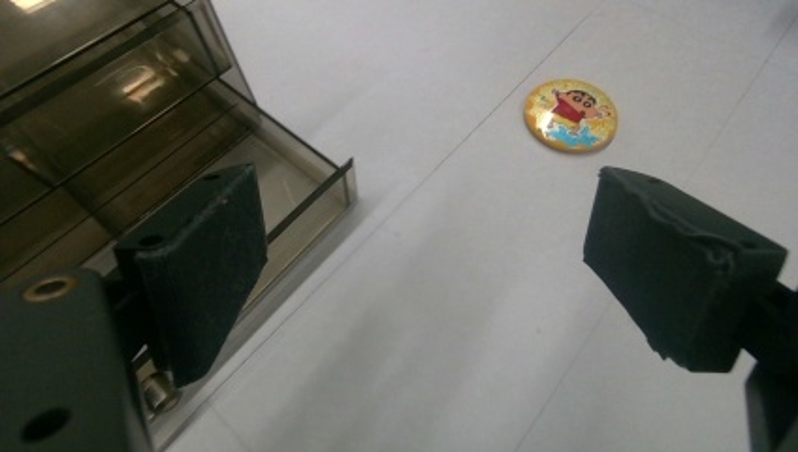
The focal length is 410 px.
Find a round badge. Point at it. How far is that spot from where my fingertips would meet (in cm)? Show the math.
Where the fingertips would meet: pixel (417, 208), depth ≈ 10.8 cm
Round badge: pixel (569, 112), depth ≈ 19.9 cm
Ahead = object depth − fingertip depth = 19.9 − 10.8 = 9.1 cm
Right of the fingertips ≈ 7.8 cm
Down from the fingertips ≈ -5.1 cm
Straight-line distance = √(ahead² + right² + down²) = √(9.1² + 7.8² + (-5.1)²) = 13.0 cm
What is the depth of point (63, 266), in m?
0.167
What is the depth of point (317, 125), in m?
0.202
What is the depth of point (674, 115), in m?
0.206
